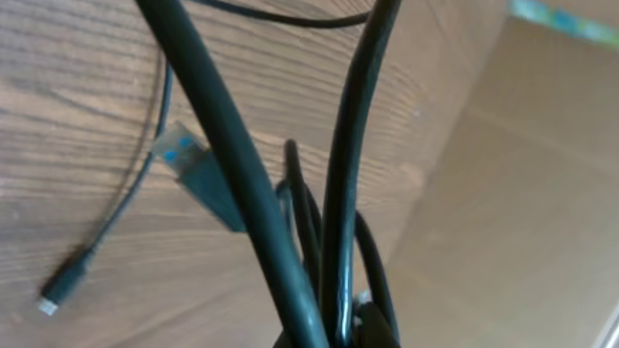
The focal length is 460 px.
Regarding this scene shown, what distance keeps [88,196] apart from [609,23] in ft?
2.84

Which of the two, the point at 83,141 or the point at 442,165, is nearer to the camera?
the point at 83,141

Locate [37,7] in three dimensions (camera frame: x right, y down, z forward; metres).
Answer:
(-0.115, -0.071, 0.202)

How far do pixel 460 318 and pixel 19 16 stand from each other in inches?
35.88

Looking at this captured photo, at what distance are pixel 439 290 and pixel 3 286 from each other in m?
0.83

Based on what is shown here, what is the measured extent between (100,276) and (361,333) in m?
0.28

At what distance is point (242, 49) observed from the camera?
1.035ft

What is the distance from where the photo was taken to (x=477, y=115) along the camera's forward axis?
3.047 ft

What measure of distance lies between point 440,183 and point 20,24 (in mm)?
857

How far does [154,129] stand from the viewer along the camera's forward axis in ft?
0.94

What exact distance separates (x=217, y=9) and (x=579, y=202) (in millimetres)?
804

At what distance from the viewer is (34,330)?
0.28m

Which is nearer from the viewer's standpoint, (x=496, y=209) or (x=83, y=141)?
(x=83, y=141)

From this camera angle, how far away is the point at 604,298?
80.3cm

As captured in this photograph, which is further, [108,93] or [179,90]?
[179,90]

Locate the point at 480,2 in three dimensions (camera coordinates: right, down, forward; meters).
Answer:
(0.272, -0.273, 0.703)

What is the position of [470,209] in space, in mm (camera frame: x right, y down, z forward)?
(330, 72, 923)

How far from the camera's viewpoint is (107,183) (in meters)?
0.28

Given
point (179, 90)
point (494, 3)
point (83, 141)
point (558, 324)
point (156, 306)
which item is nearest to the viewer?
point (83, 141)

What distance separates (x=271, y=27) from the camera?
12.98 inches

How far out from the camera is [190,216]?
35.7cm

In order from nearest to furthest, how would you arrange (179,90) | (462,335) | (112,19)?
(112,19) < (179,90) < (462,335)

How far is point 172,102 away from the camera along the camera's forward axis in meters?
0.29
